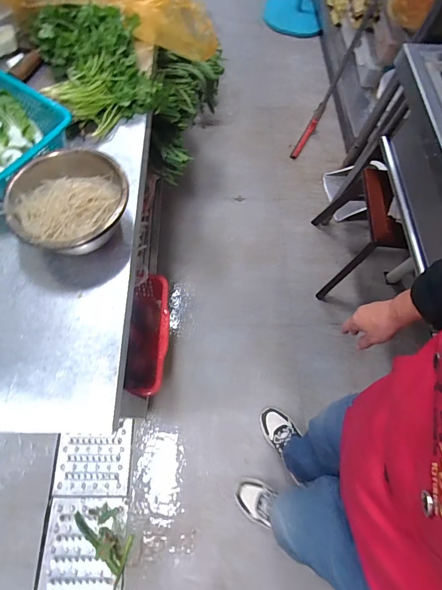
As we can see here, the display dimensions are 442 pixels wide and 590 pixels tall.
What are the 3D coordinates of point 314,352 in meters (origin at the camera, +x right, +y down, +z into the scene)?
(0.362, 0.211, 1.429)

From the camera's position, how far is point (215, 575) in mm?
1180

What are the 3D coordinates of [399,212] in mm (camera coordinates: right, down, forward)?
(575, -276, 1144)

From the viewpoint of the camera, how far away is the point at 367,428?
1.454 ft

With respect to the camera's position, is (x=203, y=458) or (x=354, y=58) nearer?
(x=203, y=458)

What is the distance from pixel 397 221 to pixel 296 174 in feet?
2.35

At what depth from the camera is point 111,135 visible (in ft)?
2.23

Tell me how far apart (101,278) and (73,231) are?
0.329ft

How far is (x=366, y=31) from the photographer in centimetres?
174.9

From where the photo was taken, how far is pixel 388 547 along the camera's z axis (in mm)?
387

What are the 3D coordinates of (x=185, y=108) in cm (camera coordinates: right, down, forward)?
(-11.2, -58.4, 101.8)

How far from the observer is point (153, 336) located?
105.1 cm

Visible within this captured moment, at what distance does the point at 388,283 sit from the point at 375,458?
130.2cm

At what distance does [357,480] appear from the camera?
0.43 meters

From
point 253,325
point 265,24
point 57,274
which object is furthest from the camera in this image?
point 265,24

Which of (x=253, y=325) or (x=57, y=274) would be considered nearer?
(x=57, y=274)

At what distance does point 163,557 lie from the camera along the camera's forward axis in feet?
3.83

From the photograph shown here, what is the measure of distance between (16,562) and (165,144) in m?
1.36

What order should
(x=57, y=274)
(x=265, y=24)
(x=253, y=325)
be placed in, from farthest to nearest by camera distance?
(x=265, y=24) → (x=253, y=325) → (x=57, y=274)

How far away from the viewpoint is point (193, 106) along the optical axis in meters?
1.05

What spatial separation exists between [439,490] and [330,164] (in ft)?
5.98

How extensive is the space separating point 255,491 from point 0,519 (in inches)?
31.93

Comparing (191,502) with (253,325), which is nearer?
(191,502)
